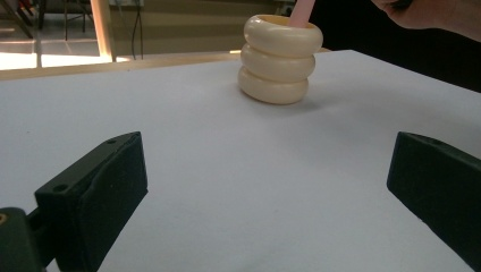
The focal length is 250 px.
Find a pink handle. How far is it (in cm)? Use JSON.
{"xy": [301, 11], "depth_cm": 30.3}
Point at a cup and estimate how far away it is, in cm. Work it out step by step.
Location: (280, 60)
Endpoints: (241, 52), (314, 68)
Size in pixels = √((314 - 241)² + (68 - 52)²) = 75 px
Physical size ≈ 9.8 cm
Depth = focal length × physical size / size in pixels = 250 × 9.8 / 75 = 32.7 cm
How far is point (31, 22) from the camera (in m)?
2.88
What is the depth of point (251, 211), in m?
0.18
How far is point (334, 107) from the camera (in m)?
0.35
